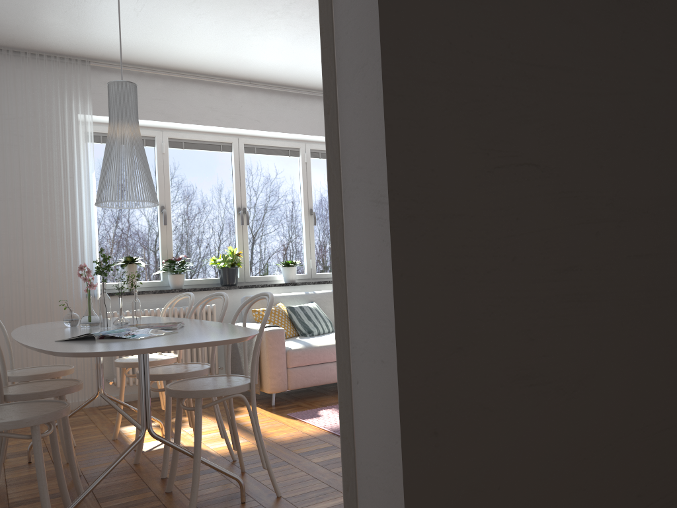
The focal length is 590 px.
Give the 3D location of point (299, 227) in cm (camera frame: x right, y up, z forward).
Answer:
(-41, 39, 624)

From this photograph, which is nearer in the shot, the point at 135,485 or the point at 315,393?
the point at 135,485

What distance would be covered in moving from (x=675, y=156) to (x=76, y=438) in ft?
12.8

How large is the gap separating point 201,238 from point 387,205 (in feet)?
17.0

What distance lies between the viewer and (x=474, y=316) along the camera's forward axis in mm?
751

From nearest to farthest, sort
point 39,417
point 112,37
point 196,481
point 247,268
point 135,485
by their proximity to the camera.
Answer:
point 39,417
point 196,481
point 135,485
point 112,37
point 247,268

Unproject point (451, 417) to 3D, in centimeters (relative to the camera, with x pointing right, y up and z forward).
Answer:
(14, -19, 72)

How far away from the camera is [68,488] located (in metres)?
2.89

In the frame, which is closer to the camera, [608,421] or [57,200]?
[608,421]

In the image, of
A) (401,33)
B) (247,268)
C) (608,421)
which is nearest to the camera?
(401,33)

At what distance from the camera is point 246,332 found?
92.5 inches

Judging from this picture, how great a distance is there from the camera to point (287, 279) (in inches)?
233

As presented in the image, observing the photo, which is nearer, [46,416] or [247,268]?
[46,416]

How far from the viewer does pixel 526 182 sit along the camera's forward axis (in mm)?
813

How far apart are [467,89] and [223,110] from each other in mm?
5135

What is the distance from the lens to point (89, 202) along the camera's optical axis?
4860 millimetres

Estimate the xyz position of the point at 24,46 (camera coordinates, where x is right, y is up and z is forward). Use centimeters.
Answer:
(-248, 171, 462)

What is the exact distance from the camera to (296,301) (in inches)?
216

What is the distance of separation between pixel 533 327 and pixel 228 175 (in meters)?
5.32

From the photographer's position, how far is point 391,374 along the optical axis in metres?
0.69

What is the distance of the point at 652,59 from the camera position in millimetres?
987

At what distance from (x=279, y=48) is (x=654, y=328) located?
4509 millimetres

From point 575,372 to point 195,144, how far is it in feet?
17.4
